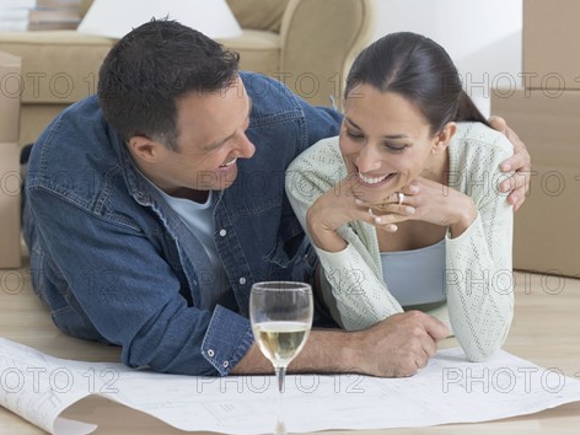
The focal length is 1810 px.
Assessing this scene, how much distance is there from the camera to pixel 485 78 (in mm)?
6122

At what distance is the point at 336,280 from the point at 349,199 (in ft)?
0.62

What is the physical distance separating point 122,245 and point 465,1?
145 inches

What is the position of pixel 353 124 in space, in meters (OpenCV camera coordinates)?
(0.08, -0.12, 2.41)

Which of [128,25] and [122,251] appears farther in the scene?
[128,25]

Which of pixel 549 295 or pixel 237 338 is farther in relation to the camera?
pixel 549 295

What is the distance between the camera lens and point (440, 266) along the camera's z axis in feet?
8.99

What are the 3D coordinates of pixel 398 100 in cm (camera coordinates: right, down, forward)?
(14, -16, 239)

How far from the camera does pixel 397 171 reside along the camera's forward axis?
2420 millimetres

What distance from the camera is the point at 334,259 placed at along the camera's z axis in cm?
257

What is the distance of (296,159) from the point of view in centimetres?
274

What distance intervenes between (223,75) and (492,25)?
3.69 meters

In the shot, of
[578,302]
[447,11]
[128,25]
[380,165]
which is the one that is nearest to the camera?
[380,165]

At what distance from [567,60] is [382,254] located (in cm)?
119

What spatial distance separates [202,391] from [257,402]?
0.32 ft

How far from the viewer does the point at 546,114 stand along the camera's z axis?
12.5ft

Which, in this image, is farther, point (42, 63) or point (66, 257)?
point (42, 63)

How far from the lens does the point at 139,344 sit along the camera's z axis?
250cm

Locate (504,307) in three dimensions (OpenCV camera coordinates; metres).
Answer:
(0.31, 0.13, 2.59)

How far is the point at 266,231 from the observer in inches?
111

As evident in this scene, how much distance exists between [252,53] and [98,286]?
7.29 feet

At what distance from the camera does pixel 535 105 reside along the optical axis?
12.5ft

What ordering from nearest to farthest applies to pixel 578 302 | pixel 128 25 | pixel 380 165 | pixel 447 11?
pixel 380 165 < pixel 578 302 < pixel 128 25 < pixel 447 11
